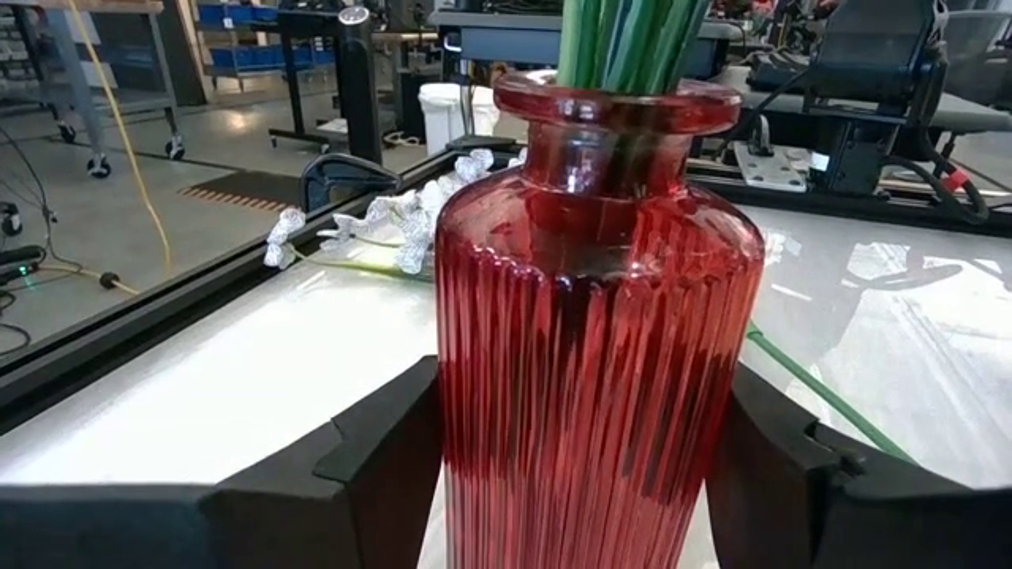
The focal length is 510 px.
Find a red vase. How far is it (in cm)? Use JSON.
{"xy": [593, 331], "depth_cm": 7.1}
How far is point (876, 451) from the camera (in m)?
0.066
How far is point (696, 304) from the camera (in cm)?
7.1
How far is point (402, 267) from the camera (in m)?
0.295
